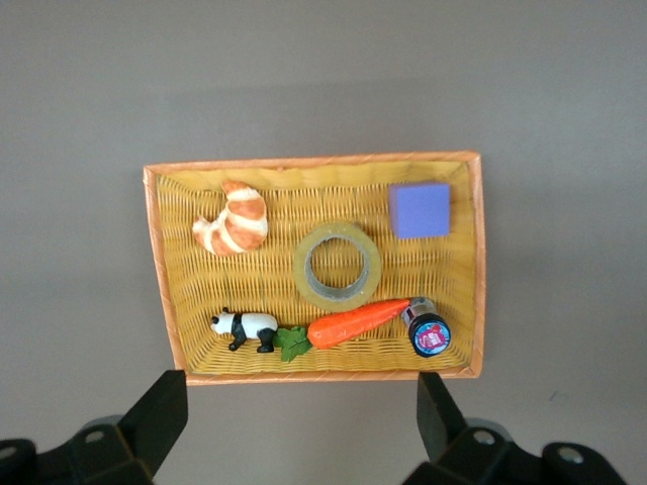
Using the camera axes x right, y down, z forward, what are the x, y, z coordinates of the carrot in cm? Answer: (0.3, 11.2, 52.1)
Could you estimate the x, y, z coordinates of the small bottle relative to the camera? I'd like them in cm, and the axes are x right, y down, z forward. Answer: (12.2, 10.5, 46.2)
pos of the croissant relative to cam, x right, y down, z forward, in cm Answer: (-10.7, -2.1, 47.8)
